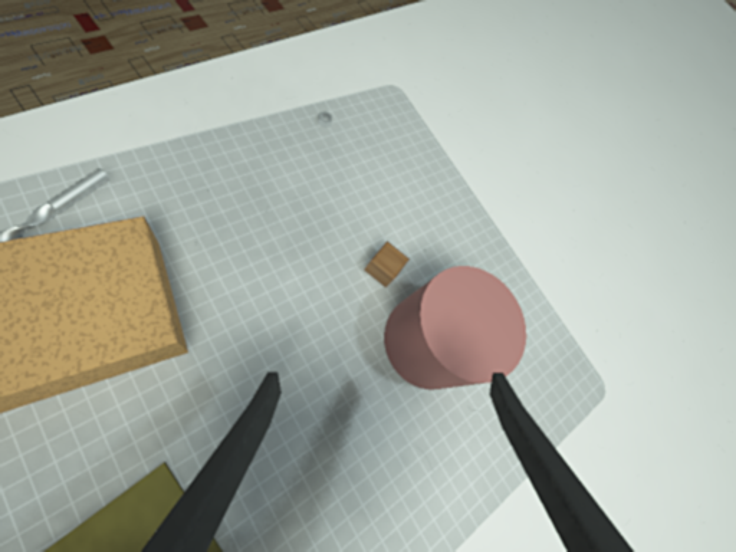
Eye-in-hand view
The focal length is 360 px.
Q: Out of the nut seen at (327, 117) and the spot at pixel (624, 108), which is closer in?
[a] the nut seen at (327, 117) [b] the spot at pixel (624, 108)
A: [a] the nut seen at (327, 117)
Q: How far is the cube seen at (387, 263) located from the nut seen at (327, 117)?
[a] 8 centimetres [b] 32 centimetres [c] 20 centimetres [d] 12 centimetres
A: [d] 12 centimetres
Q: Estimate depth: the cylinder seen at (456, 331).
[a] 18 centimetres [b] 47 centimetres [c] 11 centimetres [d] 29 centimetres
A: [a] 18 centimetres
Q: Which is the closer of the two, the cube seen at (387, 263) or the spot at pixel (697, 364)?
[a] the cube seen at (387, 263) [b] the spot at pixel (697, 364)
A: [a] the cube seen at (387, 263)
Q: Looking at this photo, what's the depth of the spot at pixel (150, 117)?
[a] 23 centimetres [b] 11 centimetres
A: [a] 23 centimetres
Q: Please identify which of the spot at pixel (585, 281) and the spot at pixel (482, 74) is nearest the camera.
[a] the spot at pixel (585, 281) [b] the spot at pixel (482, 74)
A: [a] the spot at pixel (585, 281)
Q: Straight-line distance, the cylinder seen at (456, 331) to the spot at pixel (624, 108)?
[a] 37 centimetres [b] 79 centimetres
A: [a] 37 centimetres
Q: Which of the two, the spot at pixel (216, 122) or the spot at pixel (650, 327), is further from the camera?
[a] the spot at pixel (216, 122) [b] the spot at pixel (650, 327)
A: [b] the spot at pixel (650, 327)
